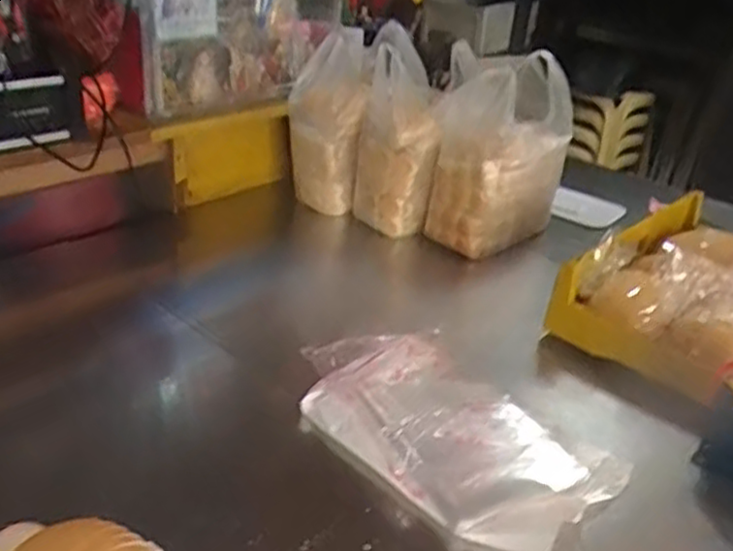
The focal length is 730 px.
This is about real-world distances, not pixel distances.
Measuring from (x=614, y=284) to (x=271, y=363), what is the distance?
0.763 meters

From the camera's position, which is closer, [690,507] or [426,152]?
[690,507]

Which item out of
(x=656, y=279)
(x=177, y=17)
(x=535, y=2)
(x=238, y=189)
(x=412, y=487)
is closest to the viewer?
(x=412, y=487)

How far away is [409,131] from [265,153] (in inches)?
13.88

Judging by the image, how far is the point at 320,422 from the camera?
0.848 m

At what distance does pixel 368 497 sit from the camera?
31.09 inches

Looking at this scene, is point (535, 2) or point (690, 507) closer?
point (690, 507)

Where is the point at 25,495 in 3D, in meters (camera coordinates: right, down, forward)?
(-0.481, 0.310, 1.027)

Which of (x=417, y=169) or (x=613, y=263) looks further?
(x=417, y=169)

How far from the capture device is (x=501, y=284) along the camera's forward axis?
126.0cm

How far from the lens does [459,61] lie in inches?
51.91

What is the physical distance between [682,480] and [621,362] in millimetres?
211

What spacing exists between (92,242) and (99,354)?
0.208 m

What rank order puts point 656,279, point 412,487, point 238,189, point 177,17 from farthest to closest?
point 238,189
point 177,17
point 656,279
point 412,487

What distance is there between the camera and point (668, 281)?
3.211ft

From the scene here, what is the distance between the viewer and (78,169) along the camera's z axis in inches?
43.00

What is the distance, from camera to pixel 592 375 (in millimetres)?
1079

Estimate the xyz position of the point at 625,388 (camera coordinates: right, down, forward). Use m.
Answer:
(0.381, 0.166, 1.069)

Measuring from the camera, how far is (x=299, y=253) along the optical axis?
1.404m

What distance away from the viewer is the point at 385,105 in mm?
1238

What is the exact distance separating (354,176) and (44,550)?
864mm

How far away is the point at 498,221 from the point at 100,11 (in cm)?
68.9

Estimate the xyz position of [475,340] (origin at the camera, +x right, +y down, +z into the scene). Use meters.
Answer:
(0.186, 0.111, 1.239)
